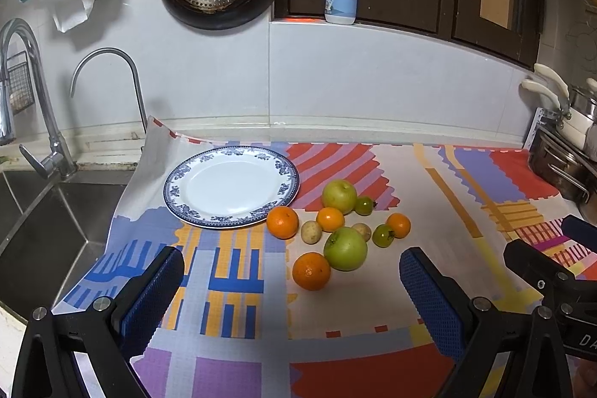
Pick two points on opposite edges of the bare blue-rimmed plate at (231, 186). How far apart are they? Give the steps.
Actual size ≈ 22.1 cm
Opposite edges: (162, 192), (300, 181)
Apparent size = √((300 − 162)² + (192 − 181)²) = 138 px
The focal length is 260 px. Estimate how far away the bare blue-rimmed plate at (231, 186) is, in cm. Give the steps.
Distance = focal length × actual size / apparent size = 260 × 22.1 / 138 = 41.6 cm
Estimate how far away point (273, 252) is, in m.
0.310
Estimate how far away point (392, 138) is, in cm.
52.7
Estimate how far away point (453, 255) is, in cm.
29.7
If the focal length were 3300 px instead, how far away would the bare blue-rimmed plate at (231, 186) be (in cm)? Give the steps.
Distance = focal length × actual size / apparent size = 3300 × 22.1 / 138 = 528.5 cm
